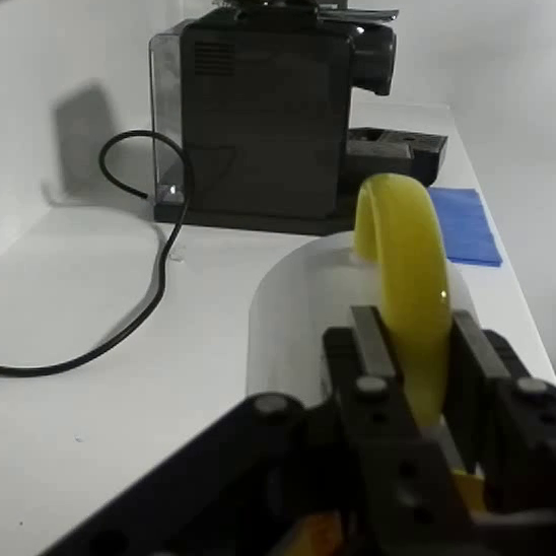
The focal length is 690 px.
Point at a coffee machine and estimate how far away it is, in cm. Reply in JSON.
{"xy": [259, 67], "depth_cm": 76.5}
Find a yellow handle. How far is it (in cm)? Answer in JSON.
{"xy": [399, 234], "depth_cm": 16.5}
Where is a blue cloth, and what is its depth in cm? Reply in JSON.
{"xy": [462, 217], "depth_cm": 91.2}
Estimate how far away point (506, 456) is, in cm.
11.8
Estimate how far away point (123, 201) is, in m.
0.922
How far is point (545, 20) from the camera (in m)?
1.329
